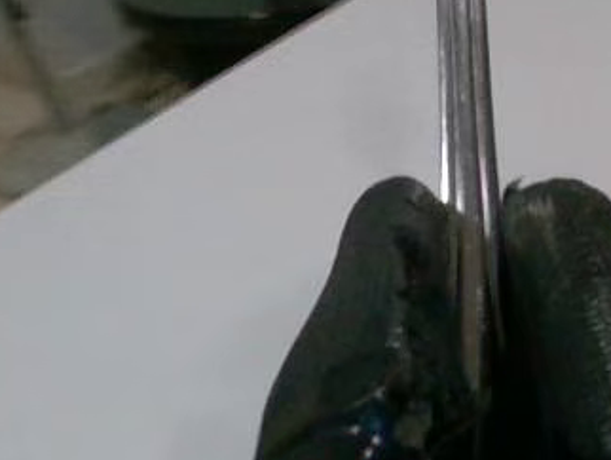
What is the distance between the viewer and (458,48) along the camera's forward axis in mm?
106

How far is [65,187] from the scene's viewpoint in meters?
0.351

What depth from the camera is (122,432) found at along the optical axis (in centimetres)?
23.8

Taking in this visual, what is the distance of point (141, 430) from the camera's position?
237mm

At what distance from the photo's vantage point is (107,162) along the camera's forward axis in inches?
14.14

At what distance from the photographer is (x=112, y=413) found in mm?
245

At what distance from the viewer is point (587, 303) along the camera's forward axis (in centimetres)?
6.5
